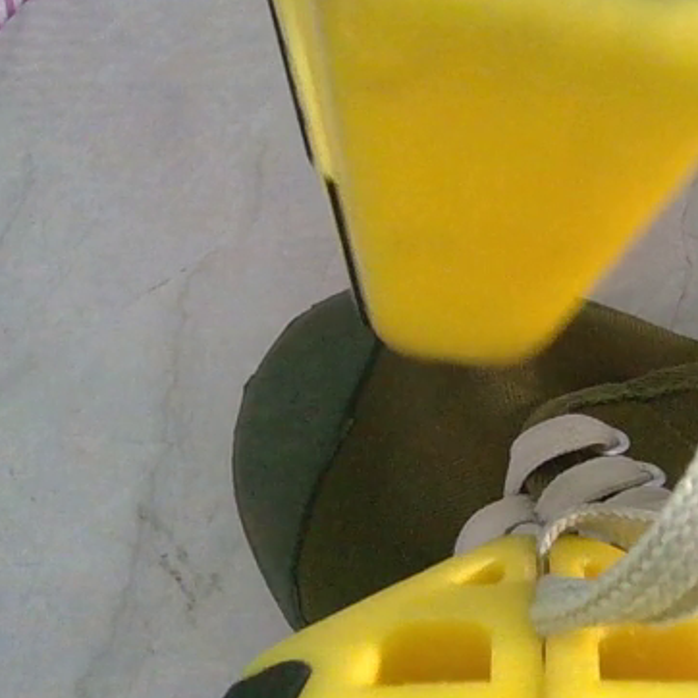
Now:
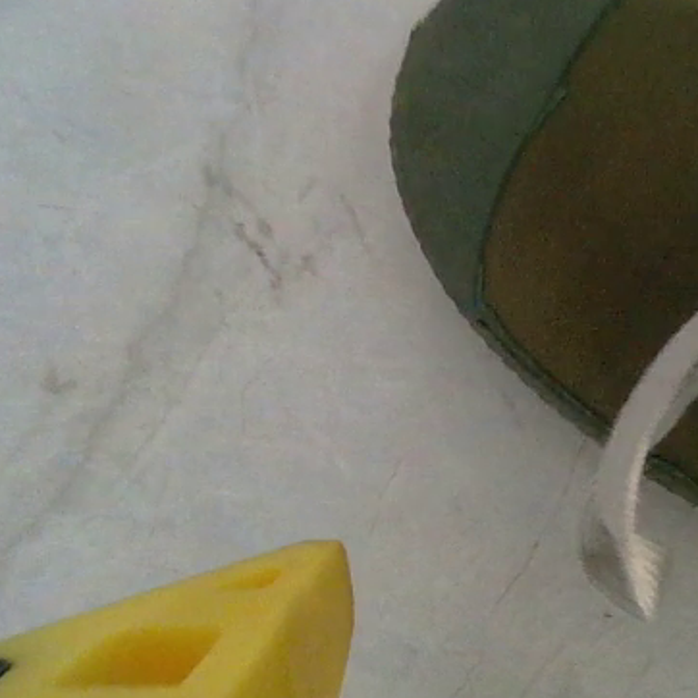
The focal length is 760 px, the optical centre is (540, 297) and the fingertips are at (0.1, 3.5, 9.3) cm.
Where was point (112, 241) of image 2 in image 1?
[68, 588]
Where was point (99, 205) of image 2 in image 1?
[59, 556]
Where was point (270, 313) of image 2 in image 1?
[186, 634]
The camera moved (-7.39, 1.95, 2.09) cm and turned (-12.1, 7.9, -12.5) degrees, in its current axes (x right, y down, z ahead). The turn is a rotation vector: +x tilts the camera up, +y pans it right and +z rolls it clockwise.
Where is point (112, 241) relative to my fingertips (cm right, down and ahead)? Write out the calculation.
Same point in image 1: (68, 588)
Lens distortion: small
With the camera's turn undone = (68, 588) rotated by (12.1, -7.9, 12.5) degrees = (-105, 312)
Shift in x = -105 − 112 = -217 px
Pixels from centre = -105 − 540 = -645 px
Depth = (focal length × move right − pixels from centre × move ahead) / shift = (760 × (-7.39) − (-645) × 2.09) / (-217) = (-5616.4 − (-1348.05)) / (-217) = -4268.35 / (-217) = 19.7 cm
Right of the camera = (x − centre x) × depth / focal length = (112 − 540) × 19.7 / 760 = -11.1 cm
Down from the camera = (y − centre y) × depth / focal length = (241 − 297) × 19.7 / 760 = -1.5 cm
From the fingertips = (right, down, depth) − fingertips = (-11.1, -1.5, 19.7) − (0.1, 3.5, 9.3) = (-11.2, -5.0, 10.4) cm
Between the fingers? no
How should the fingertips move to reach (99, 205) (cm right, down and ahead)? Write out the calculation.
Same point in image 1: (59, 556)
Lens distortion: small
With the camera's turn undone = (59, 556) rotated by (12.1, -7.9, 12.5) degrees = (-113, 278)
Shift in x = -113 − 99 = -212 px
Pixels from centre = -113 − 540 = -653 px
Depth = (focal length × move right − pixels from centre × move ahead) / shift = (760 × (-7.39) − (-653) × 2.09) / (-212) = (-5616.4 − (-1364.77)) / (-212) = -4251.63 / (-212) = 20.1 cm
Right of the camera ≈ -11.8 cm
Down from the camera ≈ -2.5 cm
From the fingertips = (right, down, depth) − fingertips = (-11.8, -2.5, 20.1) − (0.1, 3.5, 9.3) = (-11.9, -6.0, 10.8) cm
Between the fingers? no
